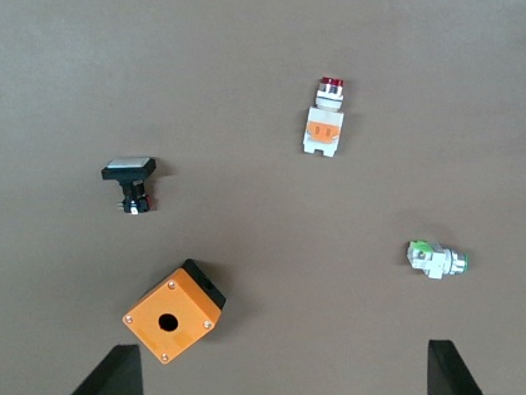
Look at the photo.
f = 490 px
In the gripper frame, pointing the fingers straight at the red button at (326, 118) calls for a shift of 1.8 cm right and 8.5 cm up.
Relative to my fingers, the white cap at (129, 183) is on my left.
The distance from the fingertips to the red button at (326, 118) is 37.1 cm.
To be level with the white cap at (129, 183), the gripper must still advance 37.2 cm.
